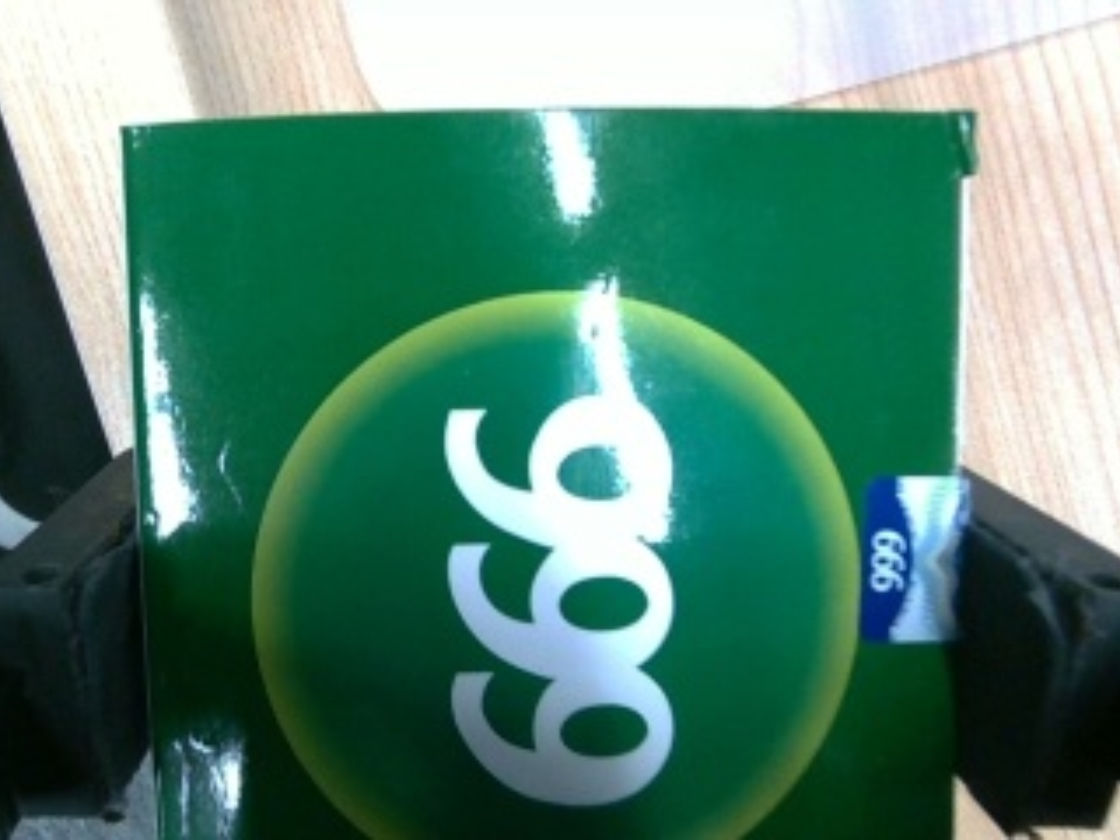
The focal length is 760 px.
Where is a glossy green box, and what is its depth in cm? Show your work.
Position in the image: (544, 344)
Edge pixels: (141, 474), (946, 474)
Span in pixels = 946 - 141 = 805 px
Real span: about 7.5 cm
Depth = focal length * real span / span in pixels = 760 * 7.5 / 805 = 7.1 cm
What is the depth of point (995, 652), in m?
0.069
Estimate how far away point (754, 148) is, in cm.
6.6
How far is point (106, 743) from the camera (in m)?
0.068
